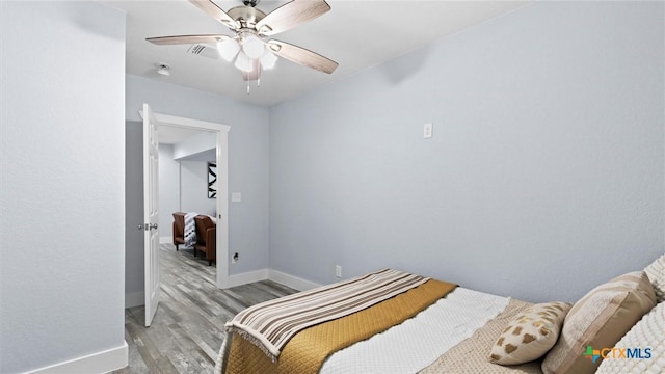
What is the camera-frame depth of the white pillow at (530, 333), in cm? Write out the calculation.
Opposite edges: (556, 301), (506, 365)
Actual span across the line of sight ≈ 32.6 cm
Span in the image = sqrt((556 - 506)^2 + (365 - 301)^2) = 81 px
Focal length ≈ 310 px
Distance = focal length * actual span / span in the image = 310 * 32.6 / 81 = 124.8 cm
